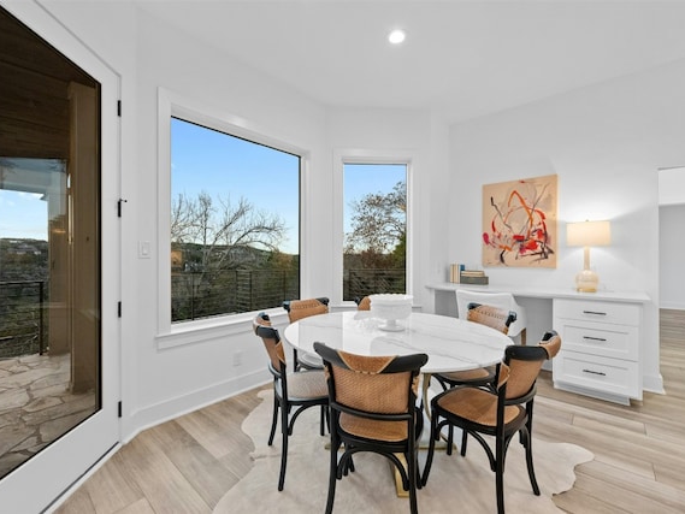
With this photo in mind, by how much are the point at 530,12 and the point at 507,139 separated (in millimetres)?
1717

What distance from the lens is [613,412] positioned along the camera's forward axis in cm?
269

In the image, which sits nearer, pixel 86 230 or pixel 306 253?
pixel 86 230

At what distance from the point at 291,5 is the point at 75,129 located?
163 centimetres

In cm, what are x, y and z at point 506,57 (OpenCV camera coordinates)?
(144, -176, 291)

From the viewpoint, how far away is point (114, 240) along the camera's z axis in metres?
2.09

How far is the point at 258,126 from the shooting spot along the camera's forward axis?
10.1 feet

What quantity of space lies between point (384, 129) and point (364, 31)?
1.37m

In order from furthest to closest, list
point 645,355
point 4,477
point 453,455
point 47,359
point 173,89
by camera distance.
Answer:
point 645,355 > point 173,89 > point 453,455 > point 47,359 > point 4,477

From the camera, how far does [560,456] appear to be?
207 centimetres

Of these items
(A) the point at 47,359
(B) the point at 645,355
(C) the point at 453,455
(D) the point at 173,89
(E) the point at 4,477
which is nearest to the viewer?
(E) the point at 4,477

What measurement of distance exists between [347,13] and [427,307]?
296 cm

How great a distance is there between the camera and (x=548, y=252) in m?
3.66

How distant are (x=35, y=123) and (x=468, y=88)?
3.57 meters

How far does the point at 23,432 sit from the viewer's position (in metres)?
1.51

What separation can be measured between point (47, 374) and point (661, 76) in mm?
5207

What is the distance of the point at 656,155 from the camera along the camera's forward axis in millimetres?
3117

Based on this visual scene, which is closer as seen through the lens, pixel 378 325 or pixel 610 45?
pixel 378 325

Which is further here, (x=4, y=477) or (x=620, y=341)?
(x=620, y=341)

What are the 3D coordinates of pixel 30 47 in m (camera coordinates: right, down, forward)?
(-1.49, -1.00, 1.52)

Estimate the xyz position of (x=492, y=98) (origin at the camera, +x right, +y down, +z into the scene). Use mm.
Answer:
(1655, -1755, 3651)

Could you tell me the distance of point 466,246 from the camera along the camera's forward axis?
420cm

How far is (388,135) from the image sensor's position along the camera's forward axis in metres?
3.88
